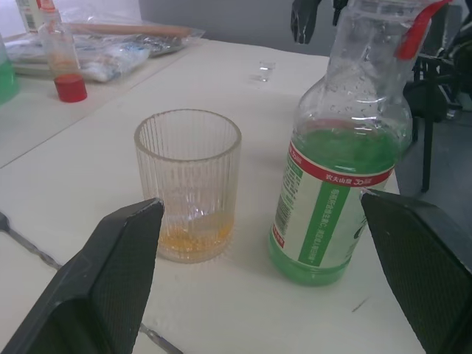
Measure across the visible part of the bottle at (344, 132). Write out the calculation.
Real span ≈ 6.0 cm
Edges: (295, 119), (404, 149)
Span in the image = √((404 − 295)² + (149 − 119)²) = 113 px
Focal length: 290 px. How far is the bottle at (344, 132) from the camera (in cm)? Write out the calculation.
Distance from the camera = focal length × real span / span in the image = 290 × 6.0 / 113 = 15.4 cm
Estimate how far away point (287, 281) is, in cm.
20.4
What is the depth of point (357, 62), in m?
0.14
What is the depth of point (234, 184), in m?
0.21
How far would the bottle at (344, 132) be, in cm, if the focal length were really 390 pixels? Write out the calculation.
Distance from the camera = focal length × real span / span in the image = 390 × 6.0 / 113 = 20.7 cm
